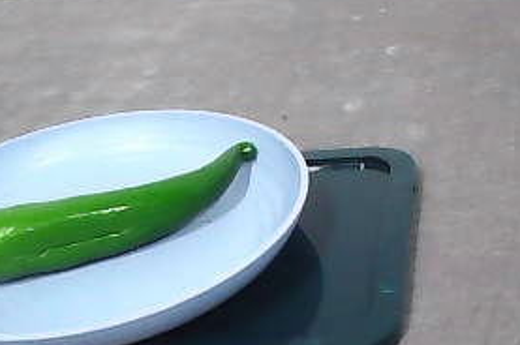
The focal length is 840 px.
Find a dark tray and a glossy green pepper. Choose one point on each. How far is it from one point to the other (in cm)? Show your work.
Dark tray: at (353, 285), depth ≈ 35.1 cm
Glossy green pepper: at (79, 218), depth ≈ 37.3 cm
Gap in the image plane ≈ 12.2 cm
Depth gap = 37.3 - 35.1 = 2.2 cm
Distance = √(gap in the image plane² + depth gap²) = √(12.2² + 2.2²) = 12.4 cm
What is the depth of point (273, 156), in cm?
40.4
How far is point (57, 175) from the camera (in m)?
0.441
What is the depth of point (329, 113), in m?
0.491
